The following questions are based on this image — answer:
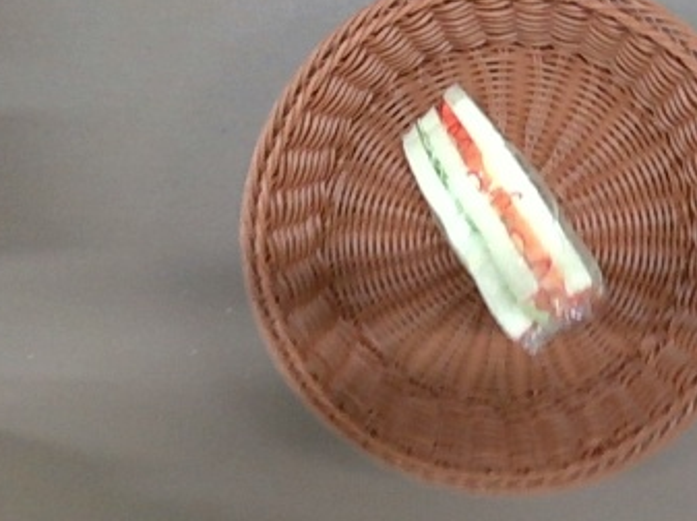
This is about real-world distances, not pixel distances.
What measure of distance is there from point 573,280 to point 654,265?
0.127 m

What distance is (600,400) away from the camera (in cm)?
46.8

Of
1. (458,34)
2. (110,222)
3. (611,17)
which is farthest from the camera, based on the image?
(110,222)

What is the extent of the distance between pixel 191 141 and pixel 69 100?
0.245ft

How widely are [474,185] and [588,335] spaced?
138 millimetres

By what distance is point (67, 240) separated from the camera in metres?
0.523

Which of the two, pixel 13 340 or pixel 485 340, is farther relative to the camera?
pixel 13 340

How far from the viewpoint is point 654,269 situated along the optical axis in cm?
45.9

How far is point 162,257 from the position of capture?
20.30 inches

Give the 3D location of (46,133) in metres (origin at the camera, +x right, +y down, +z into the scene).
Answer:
(-0.177, -0.075, 0.512)

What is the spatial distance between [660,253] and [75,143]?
1.166ft

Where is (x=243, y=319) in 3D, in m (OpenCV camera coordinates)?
(-0.064, 0.037, 0.516)

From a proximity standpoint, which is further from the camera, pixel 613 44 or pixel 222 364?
pixel 222 364

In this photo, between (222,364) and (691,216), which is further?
(222,364)

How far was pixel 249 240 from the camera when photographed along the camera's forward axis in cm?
45.0

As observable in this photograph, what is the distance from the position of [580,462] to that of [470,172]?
0.598ft

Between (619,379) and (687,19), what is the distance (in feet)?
0.709

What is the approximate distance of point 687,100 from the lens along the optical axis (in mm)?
414

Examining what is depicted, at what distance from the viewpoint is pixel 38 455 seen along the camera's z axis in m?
0.553

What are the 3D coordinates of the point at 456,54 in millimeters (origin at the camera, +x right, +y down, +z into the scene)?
(62, -117, 457)

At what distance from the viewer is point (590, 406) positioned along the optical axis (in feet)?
1.540

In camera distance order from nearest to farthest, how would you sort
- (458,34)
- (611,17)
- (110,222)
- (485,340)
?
(611,17)
(458,34)
(485,340)
(110,222)

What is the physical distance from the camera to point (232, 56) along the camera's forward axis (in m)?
0.487
